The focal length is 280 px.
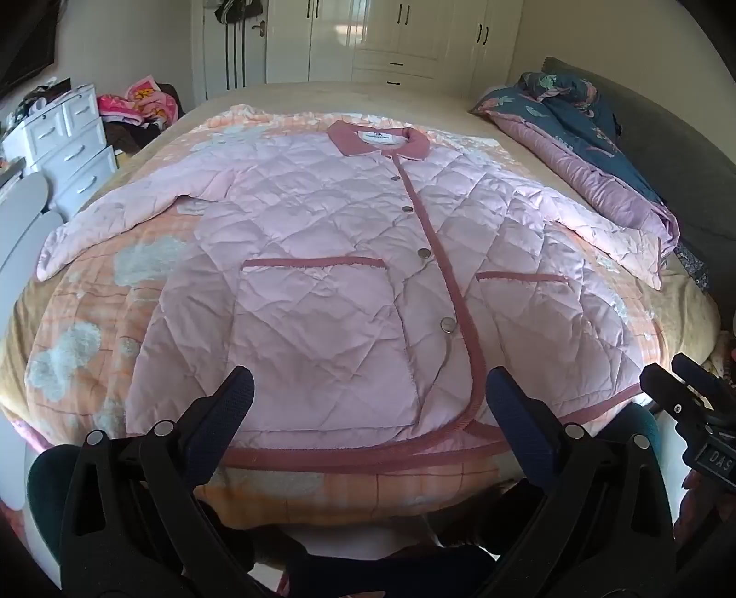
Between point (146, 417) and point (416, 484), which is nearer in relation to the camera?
point (146, 417)

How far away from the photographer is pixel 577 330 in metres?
0.250

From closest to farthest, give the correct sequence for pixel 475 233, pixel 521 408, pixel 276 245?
pixel 521 408 → pixel 276 245 → pixel 475 233

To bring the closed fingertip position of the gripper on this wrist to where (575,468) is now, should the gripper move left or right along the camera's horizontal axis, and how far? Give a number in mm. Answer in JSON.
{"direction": "right", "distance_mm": 51}

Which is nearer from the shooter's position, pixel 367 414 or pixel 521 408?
pixel 521 408

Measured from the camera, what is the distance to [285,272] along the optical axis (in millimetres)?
266

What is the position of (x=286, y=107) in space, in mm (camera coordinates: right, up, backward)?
(-299, 686, -854)

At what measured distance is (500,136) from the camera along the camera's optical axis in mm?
948

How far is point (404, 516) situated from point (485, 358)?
0.516 feet

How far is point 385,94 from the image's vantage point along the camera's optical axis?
1.199 metres

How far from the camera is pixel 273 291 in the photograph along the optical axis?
0.248 metres

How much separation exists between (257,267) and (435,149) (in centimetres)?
49.8

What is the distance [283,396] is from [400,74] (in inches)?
115.00

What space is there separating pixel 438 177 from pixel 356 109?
62.9 cm

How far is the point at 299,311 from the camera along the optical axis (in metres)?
0.237

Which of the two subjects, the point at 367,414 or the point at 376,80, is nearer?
the point at 367,414

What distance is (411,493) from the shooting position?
192 millimetres

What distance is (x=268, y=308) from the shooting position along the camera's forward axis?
23.6cm

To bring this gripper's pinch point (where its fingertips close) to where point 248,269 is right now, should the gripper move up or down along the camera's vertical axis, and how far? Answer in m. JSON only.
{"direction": "up", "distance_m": 0.058}

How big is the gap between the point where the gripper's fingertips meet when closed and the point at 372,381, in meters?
0.084

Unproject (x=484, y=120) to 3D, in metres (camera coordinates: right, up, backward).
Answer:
(0.593, 0.878, -1.158)

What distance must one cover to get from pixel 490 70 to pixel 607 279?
2930 millimetres

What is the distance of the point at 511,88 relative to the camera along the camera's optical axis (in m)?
1.118

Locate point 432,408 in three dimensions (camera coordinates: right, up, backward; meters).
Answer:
(0.050, -0.089, -0.202)

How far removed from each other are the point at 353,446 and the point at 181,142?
0.821 m

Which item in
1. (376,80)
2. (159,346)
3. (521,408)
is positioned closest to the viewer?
(521,408)

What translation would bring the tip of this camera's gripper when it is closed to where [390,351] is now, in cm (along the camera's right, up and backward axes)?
(1.9, -1.2, -9.6)
